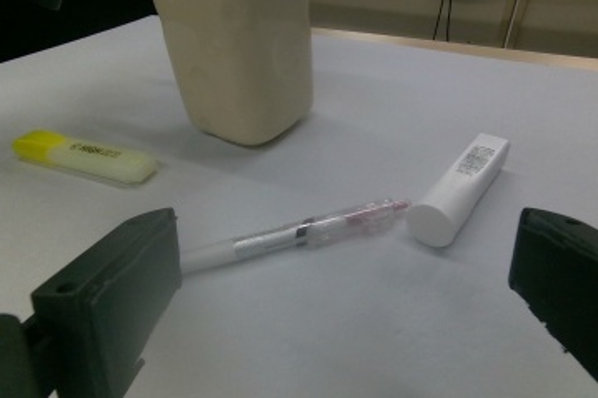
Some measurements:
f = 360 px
Question: A guess about which side of the white tube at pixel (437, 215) the yellow cap at pixel (37, 142) is on turned out correct. Which side was guessed, right or left?
1. right
2. left
Answer: 2.

Question: In the camera's view, should the gripper head right or left to get from the yellow cap at pixel (37, 142) to the white tube?
1. right
2. left
Answer: 1.

